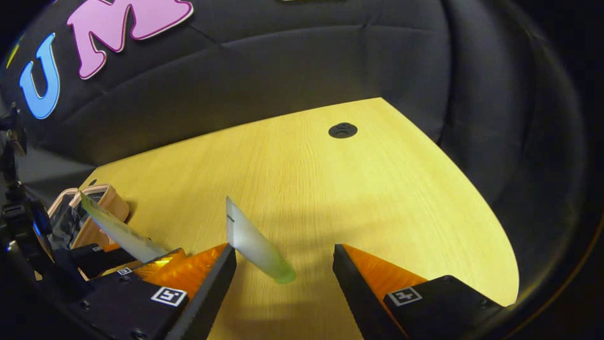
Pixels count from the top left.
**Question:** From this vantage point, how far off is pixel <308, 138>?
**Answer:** 386 mm

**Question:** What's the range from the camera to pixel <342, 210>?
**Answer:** 241 mm

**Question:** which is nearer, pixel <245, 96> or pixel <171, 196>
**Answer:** Pixel <171, 196>

